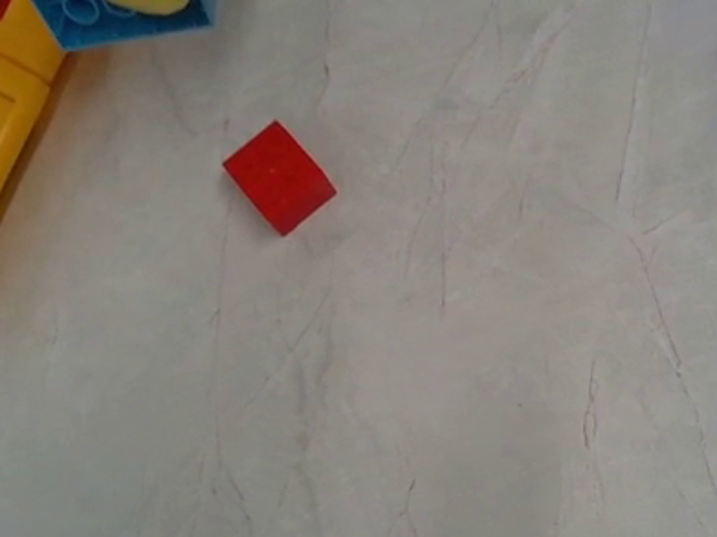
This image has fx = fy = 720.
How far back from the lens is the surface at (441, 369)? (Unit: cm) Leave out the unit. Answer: 28.1
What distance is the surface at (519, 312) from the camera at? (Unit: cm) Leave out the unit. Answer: 28.0
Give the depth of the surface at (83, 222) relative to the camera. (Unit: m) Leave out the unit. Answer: 0.359
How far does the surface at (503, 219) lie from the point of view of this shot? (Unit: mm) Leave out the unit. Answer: 297
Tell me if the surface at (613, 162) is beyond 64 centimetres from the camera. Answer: no
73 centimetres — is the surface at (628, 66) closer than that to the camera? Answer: yes
